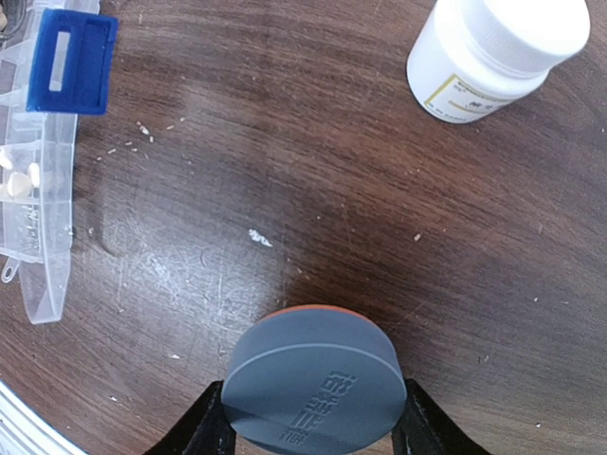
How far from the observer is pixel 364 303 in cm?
11.0

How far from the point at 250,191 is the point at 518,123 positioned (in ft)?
0.34

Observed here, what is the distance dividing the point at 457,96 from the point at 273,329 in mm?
78

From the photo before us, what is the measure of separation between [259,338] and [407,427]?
0.169 feet

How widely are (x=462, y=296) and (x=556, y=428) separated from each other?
0.11 m

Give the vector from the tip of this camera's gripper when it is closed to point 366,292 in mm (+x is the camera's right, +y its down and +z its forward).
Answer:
(19, -31, 18)

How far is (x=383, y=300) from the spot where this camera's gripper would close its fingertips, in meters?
0.04

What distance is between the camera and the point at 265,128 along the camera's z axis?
0.11 m

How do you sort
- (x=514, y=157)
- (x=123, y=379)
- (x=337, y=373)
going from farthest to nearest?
(x=123, y=379)
(x=514, y=157)
(x=337, y=373)

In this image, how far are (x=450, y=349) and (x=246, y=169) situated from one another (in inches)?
4.00

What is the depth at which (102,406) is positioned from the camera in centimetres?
12.8

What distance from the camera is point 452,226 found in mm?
105

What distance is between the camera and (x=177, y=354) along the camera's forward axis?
11.9 cm

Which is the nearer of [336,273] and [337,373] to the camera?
[337,373]

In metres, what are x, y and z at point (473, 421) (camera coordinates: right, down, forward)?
(0.074, 0.087, 0.112)

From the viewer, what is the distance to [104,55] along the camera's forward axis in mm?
58

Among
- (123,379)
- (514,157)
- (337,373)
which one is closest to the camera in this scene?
(337,373)

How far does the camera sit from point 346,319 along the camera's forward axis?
0.08 m

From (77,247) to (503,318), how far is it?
7.18 inches

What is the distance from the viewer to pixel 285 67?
104mm

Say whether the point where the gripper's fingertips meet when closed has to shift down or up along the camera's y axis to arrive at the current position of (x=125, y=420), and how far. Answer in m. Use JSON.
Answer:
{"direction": "down", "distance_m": 0.048}

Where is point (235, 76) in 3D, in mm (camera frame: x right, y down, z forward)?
(-26, -54, 106)

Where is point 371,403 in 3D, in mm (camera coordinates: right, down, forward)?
(17, 47, 76)

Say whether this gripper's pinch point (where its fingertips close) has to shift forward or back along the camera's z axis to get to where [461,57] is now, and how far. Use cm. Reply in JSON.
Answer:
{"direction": "back", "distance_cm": 3.2}

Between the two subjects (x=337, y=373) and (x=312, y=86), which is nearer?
(x=337, y=373)

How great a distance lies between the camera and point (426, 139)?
4.03 inches
